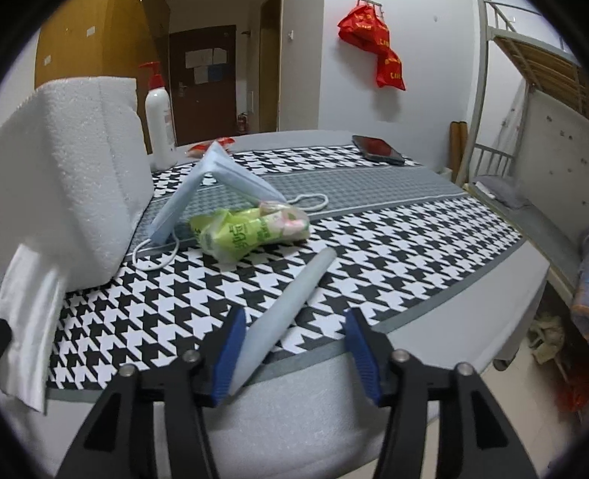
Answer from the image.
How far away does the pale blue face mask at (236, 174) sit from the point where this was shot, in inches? Roughly 6.5 inches.
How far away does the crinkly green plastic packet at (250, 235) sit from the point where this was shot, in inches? Roughly 6.0 inches.
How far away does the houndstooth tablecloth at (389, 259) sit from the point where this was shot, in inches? Roughly 6.9 inches.
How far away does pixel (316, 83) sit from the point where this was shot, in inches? Roughly 45.5 inches.
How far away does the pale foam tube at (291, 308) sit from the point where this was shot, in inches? Roughly 4.8 inches.
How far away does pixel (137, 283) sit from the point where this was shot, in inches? Roughly 5.8 inches.
